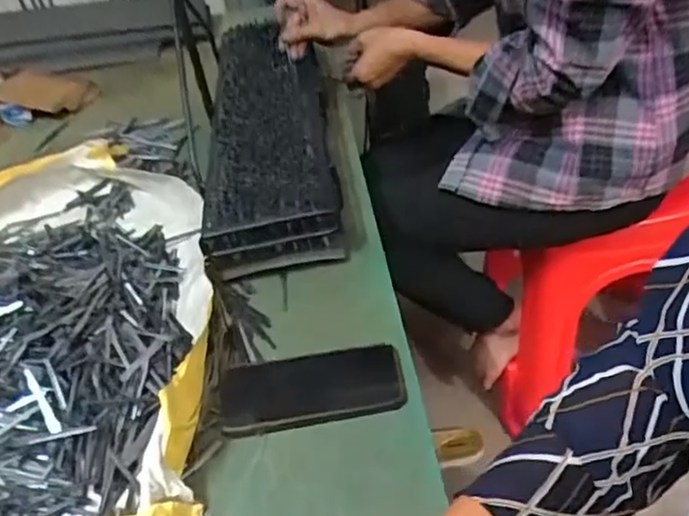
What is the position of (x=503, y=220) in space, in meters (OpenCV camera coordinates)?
(0.238, -0.056, 0.963)

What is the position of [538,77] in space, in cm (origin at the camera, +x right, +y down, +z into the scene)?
(24.2, -22.4, 81.0)

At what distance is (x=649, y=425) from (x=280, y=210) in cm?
45.9

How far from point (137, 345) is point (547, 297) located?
0.676 m

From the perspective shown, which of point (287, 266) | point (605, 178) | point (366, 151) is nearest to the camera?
point (287, 266)

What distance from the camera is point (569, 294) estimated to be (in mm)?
1060

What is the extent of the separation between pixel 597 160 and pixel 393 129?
12.33 inches

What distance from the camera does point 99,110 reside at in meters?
1.213

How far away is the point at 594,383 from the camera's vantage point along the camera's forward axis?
38.0 centimetres

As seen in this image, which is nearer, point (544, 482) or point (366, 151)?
point (544, 482)

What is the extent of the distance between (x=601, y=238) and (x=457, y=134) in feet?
0.899

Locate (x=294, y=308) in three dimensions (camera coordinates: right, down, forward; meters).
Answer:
(-0.054, 0.056, 0.723)

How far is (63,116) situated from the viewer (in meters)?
1.206

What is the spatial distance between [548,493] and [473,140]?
67.5cm

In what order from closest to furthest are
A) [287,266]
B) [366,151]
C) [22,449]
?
[22,449] → [287,266] → [366,151]

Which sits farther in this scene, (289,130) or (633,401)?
(289,130)

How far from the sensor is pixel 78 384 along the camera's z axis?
0.617m

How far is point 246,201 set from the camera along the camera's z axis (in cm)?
74.0

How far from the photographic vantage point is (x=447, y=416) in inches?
51.10

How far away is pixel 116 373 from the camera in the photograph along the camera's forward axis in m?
0.625

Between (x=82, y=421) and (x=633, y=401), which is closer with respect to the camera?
(x=633, y=401)

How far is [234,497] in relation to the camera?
54.0 centimetres

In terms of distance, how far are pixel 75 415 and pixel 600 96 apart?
691 millimetres
